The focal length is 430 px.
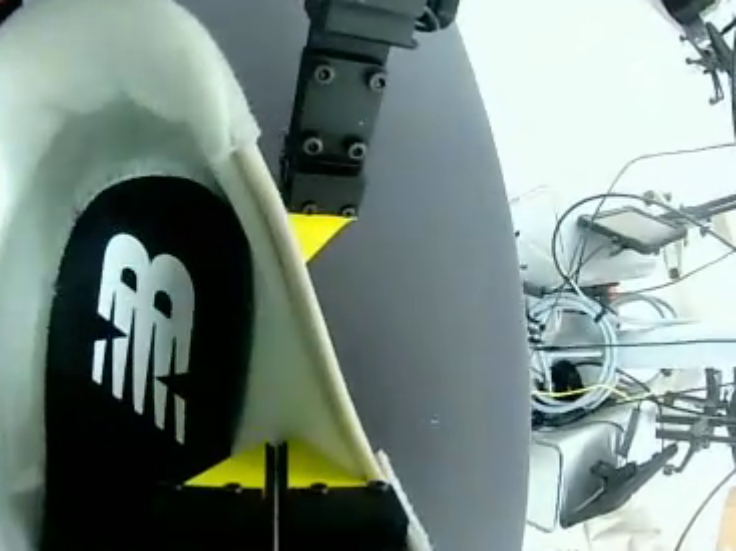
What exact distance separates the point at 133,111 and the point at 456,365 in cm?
16.2

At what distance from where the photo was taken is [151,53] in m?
0.064

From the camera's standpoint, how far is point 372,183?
0.602 ft

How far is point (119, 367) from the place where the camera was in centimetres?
10.2

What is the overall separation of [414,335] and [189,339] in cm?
9.9

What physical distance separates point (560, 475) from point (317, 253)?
858 mm

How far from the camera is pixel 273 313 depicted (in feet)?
0.340

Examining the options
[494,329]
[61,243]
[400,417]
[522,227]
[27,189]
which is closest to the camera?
[27,189]

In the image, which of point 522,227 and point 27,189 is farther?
point 522,227

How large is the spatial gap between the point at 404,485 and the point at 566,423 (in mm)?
879

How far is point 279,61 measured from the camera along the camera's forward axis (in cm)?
17.7

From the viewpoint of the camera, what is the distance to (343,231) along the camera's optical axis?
0.573 feet

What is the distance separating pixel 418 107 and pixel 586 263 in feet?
2.615

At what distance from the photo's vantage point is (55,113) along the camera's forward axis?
66 mm

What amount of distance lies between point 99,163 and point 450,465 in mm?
184

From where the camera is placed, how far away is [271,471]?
0.096 metres

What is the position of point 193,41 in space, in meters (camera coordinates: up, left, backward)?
(0.045, 0.031, -0.066)

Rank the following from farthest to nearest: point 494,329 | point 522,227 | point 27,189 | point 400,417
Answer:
1. point 522,227
2. point 494,329
3. point 400,417
4. point 27,189

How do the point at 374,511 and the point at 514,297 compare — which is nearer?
the point at 374,511

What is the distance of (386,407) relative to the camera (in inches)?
6.71

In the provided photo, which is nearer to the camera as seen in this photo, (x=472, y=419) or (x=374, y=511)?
(x=374, y=511)

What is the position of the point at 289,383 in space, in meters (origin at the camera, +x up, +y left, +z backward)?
(-0.029, 0.020, -0.107)

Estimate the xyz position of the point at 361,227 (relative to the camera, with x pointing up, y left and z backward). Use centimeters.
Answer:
(2.0, 0.2, -17.8)
